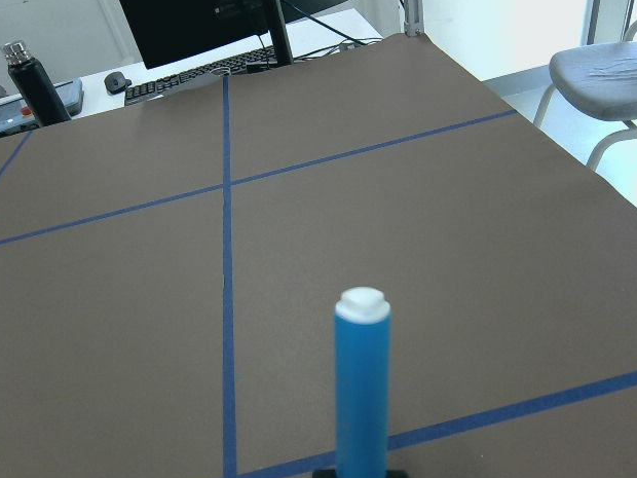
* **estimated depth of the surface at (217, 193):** 627 millimetres
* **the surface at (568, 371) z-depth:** 343 millimetres
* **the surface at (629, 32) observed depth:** 1759 millimetres
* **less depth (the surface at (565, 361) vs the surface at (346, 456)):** The surface at (346, 456)
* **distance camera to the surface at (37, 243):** 616 millimetres
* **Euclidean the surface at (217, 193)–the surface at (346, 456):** 488 millimetres
